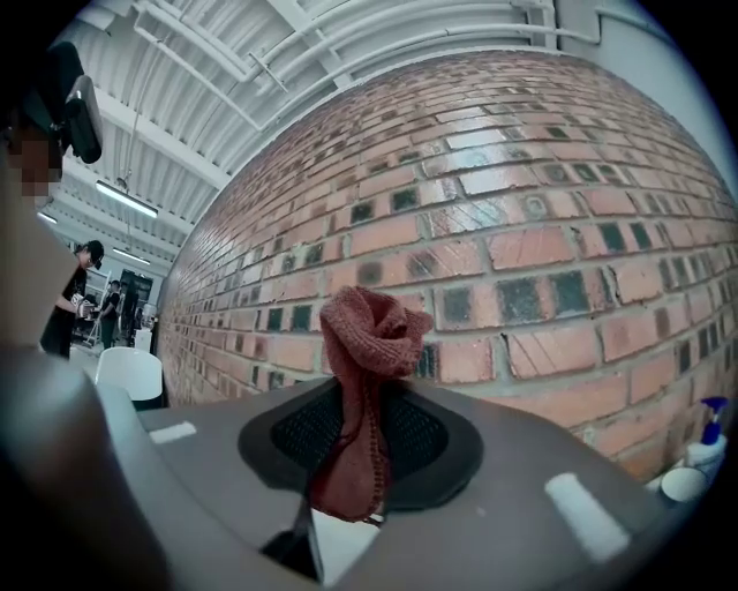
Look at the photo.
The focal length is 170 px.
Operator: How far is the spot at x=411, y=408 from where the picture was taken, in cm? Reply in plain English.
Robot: Close to 6.9 cm.
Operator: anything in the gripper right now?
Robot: Yes, it looks to be holding a reddish-brown knitted fabric item.
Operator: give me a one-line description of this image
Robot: A fisheye view of a gripper with a bunched reddish-brown knit fabric at its tip, over a grey surface beside a brick wall, with people in the background on the left.
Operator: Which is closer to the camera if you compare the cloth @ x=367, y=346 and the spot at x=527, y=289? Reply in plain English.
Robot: It looks like the cloth @ x=367, y=346 is nearer.
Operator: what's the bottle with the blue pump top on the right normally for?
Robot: It's normally used to dispense a liquid, such as soap or lotion, by pressing the pump.
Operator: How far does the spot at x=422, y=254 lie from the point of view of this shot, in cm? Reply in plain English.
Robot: The camera is 22.6 cm from the spot at x=422, y=254.
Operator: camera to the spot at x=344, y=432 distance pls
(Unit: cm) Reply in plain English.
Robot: It's roughly 8.9 cm from the lens.
